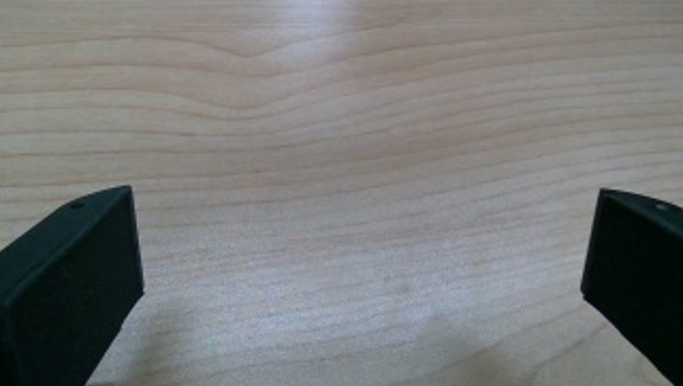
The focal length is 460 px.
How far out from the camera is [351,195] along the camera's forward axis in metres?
0.133

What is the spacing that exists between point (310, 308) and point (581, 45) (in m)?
0.152

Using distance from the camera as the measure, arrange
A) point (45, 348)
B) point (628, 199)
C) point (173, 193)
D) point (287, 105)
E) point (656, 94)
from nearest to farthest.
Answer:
point (45, 348) → point (628, 199) → point (173, 193) → point (287, 105) → point (656, 94)

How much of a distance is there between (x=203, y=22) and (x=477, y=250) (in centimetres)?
12.4

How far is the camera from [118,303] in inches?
3.10

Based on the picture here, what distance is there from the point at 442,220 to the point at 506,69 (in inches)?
2.91

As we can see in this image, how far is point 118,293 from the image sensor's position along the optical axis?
79 mm

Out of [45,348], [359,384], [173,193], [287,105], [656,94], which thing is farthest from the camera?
[656,94]

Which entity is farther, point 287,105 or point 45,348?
point 287,105

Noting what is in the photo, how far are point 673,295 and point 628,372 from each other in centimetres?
5.1

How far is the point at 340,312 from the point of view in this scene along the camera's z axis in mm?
114

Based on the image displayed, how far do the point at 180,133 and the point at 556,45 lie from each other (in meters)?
0.146

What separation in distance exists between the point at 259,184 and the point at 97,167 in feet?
0.151

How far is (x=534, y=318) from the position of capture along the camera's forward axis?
11.9 cm

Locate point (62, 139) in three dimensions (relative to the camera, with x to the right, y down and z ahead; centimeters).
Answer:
(-8.2, -1.6, 13.1)

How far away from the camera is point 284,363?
105mm

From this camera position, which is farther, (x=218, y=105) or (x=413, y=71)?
(x=413, y=71)

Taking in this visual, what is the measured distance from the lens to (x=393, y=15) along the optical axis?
18.2 centimetres

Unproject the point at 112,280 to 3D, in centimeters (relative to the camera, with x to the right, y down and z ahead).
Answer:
(-3.9, 1.5, 7.6)

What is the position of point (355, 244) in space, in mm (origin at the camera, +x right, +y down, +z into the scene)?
(3, 13, 124)

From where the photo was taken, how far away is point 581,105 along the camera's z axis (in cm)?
16.6

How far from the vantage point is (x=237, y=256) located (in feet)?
0.387

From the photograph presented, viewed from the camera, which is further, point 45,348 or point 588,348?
point 588,348
